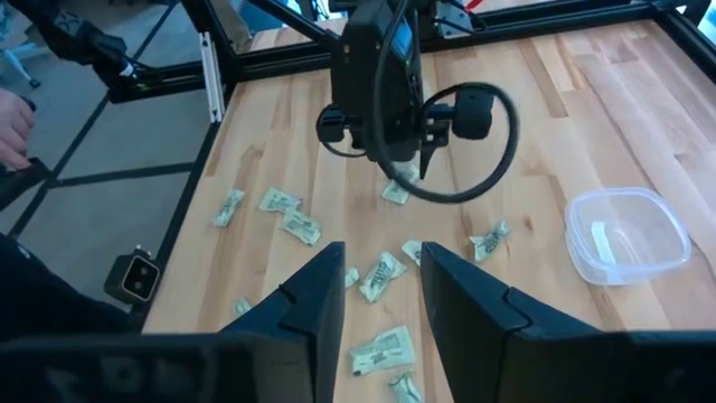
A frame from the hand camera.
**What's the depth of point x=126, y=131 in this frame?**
85.6 inches.

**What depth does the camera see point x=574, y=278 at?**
14.1 inches.

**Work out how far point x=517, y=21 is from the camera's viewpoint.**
24.6 inches.

